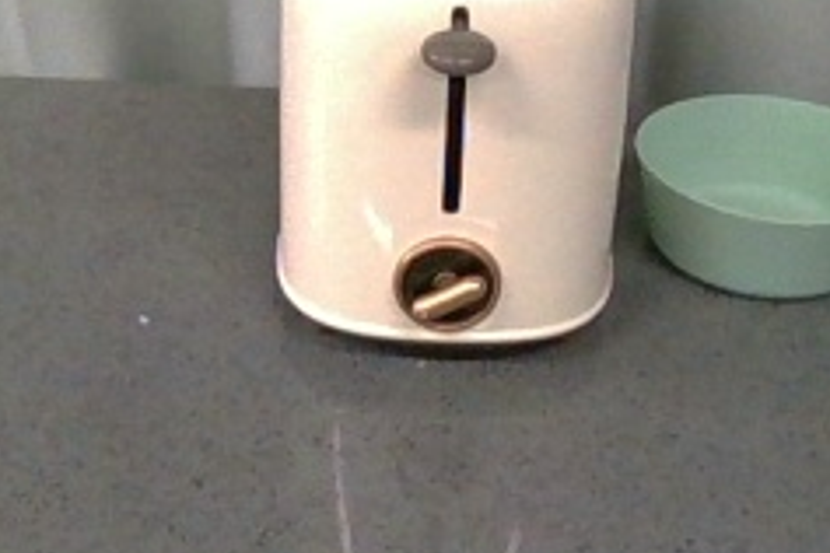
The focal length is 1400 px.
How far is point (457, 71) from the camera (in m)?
0.448
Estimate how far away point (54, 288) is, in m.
0.598
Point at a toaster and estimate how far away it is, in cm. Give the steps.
Position in the image: (457, 40)
Opposite edges: (280, 74), (627, 79)
Apparent size = sqrt((627 - 280)^2 + (79 - 74)^2) = 347 px
Real size: about 12.4 cm
Distance = focal length * real size / apparent size = 1400 * 12.4 / 347 = 50.0 cm
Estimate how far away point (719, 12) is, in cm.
73.9
